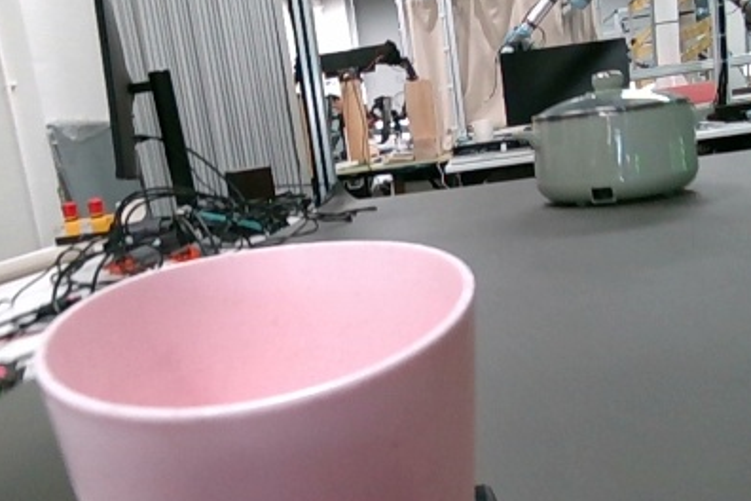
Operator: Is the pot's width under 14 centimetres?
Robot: no
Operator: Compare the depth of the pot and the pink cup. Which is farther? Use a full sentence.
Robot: In terms of distance to the camera, between the pot and the pink cup the larger belongs to the pot.
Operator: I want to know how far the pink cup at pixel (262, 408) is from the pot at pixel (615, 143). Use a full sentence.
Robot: The pink cup at pixel (262, 408) and the pot at pixel (615, 143) are 106 centimetres apart.
